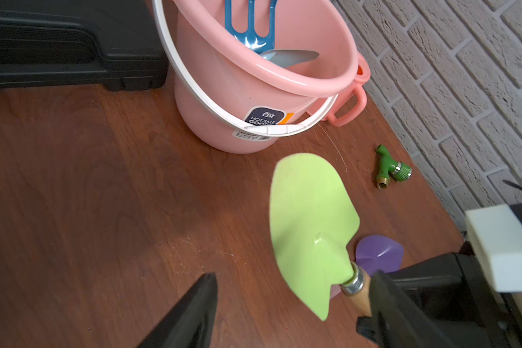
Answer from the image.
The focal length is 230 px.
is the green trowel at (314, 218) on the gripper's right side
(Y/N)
Y
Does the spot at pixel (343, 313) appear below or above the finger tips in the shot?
below
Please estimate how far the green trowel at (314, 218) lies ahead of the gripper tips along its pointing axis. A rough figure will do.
approximately 56 mm
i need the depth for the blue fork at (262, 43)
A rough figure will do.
approximately 333 mm
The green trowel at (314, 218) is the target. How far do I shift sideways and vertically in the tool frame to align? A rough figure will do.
right 13 mm, down 22 mm
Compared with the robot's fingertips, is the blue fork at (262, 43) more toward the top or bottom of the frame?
top
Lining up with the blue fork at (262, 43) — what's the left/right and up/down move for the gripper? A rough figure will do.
left 48 mm, up 63 mm
